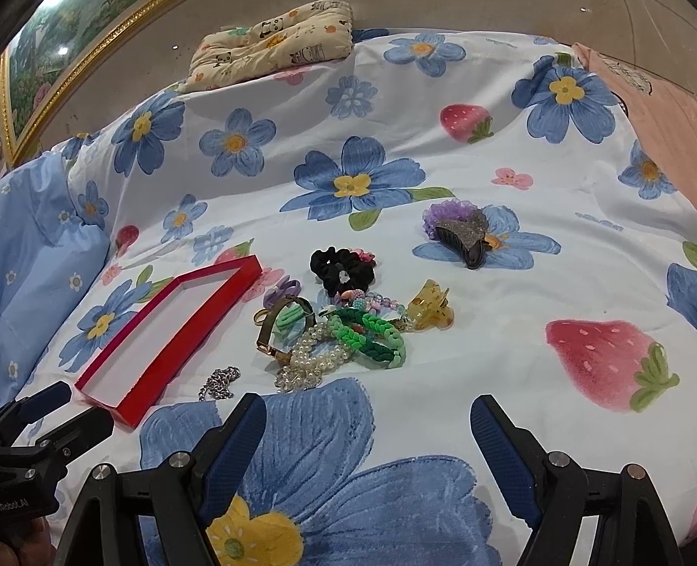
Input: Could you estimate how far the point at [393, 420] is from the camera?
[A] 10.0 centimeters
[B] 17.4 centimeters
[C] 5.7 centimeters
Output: [B]
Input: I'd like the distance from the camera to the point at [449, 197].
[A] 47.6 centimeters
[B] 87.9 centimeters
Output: [A]
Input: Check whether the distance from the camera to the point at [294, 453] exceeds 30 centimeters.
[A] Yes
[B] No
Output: [B]
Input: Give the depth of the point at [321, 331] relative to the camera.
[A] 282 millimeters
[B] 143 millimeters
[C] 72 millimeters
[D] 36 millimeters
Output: [A]
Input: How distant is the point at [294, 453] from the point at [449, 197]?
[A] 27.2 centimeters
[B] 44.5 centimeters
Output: [B]
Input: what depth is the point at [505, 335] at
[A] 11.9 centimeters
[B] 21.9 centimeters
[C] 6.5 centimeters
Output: [B]
